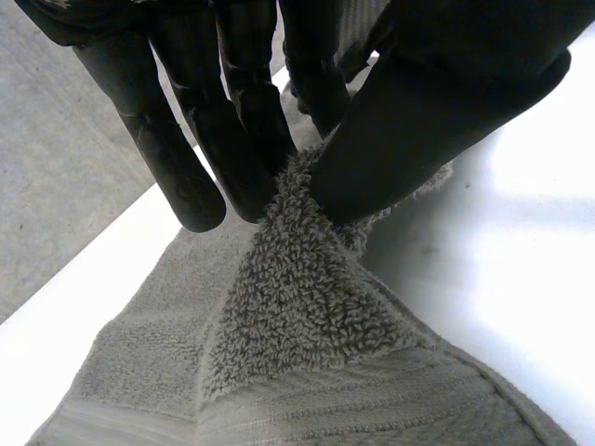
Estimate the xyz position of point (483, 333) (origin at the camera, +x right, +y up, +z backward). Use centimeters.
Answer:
(11.1, -6.4, -21.7)

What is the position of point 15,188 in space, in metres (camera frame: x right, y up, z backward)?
(-0.493, 0.066, -0.629)

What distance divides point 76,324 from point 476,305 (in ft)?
1.436

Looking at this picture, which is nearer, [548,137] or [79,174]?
[548,137]

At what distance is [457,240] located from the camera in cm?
27.0

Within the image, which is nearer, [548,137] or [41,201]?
[548,137]

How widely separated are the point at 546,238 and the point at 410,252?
90 millimetres

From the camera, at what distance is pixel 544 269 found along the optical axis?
0.231 meters

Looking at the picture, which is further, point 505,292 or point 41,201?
point 41,201

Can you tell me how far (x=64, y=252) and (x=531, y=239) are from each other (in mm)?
747

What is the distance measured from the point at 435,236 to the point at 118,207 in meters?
0.655

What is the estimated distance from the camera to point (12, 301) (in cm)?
64.6

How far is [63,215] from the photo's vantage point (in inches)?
26.71

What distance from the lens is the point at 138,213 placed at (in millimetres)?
664

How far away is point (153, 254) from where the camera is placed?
0.456 metres

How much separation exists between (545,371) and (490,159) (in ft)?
0.621

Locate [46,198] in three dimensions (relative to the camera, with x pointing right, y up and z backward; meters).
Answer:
(-0.458, 0.051, -0.659)

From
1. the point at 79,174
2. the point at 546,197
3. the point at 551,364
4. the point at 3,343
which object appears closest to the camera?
the point at 551,364

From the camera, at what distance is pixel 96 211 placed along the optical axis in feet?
2.335

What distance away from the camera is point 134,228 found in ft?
1.983

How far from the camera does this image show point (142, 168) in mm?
757

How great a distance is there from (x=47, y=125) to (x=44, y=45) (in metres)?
0.138

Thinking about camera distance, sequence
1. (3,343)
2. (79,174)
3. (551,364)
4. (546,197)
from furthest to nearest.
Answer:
(79,174) → (3,343) → (546,197) → (551,364)
